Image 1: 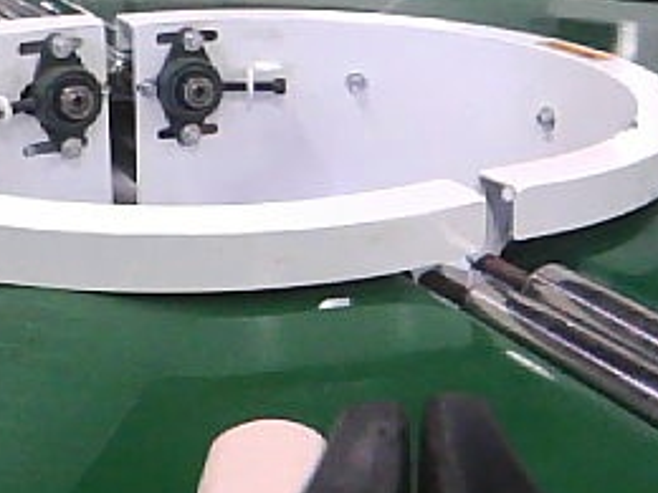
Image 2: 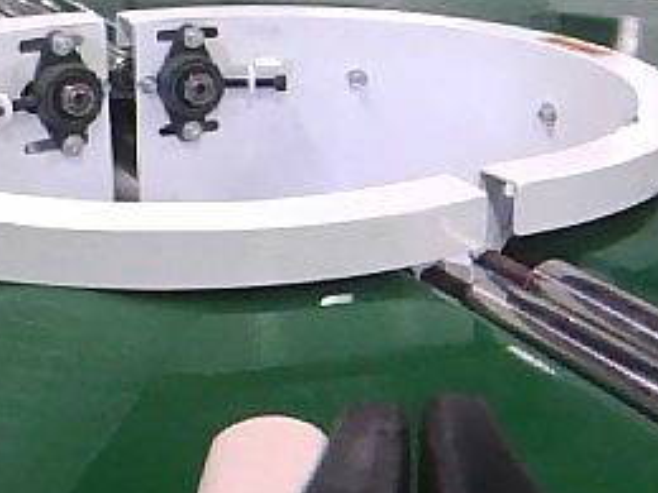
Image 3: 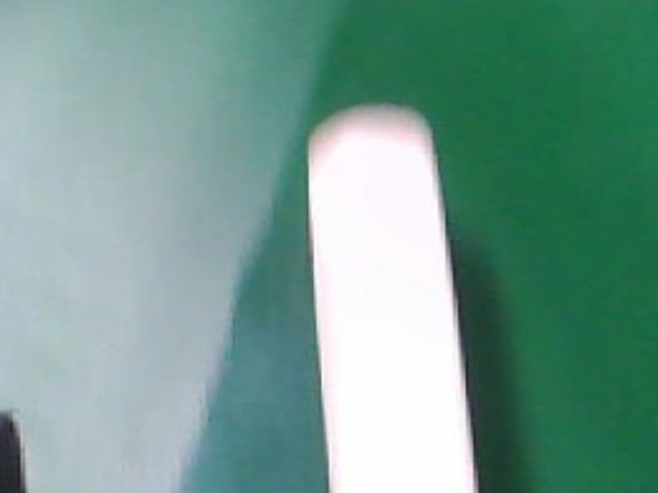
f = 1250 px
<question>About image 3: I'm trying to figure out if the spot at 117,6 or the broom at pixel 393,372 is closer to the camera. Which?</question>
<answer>Should be the broom at pixel 393,372.</answer>
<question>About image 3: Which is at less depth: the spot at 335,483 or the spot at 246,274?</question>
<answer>The spot at 335,483 is closest.</answer>
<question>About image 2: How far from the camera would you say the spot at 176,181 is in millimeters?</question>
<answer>Estimated at 1167 mm.</answer>
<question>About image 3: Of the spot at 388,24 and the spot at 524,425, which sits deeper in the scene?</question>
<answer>Probably the spot at 388,24.</answer>
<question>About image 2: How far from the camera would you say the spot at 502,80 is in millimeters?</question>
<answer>The depth is 1087 mm.</answer>
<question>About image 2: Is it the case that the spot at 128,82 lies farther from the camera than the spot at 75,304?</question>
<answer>Yes</answer>
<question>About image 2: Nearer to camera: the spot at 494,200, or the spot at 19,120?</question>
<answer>the spot at 494,200</answer>
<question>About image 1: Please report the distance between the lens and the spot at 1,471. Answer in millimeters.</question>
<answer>489 mm.</answer>
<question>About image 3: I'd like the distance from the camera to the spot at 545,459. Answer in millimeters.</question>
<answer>That's 380 mm.</answer>
